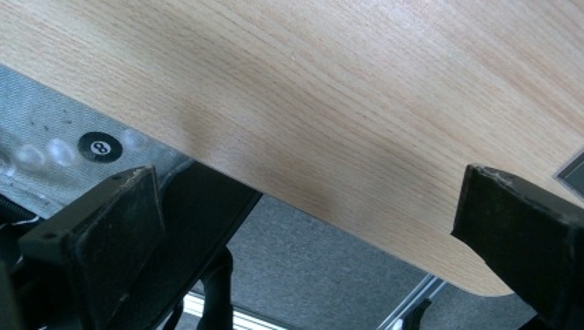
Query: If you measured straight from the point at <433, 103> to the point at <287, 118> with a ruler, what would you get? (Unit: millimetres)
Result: Approximately 52 mm.
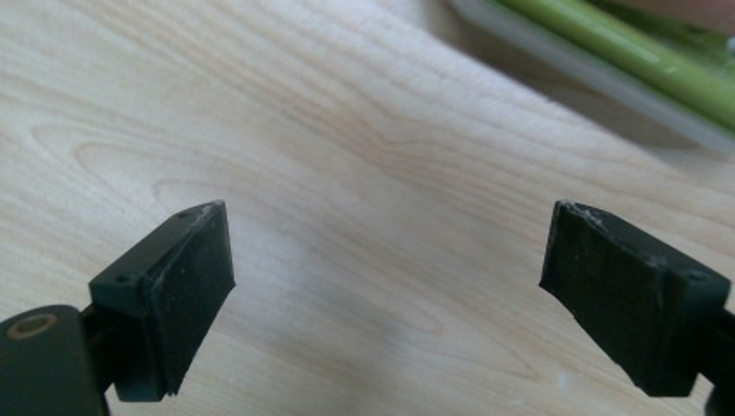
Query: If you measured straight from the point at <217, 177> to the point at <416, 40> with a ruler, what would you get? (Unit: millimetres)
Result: Approximately 85 mm.
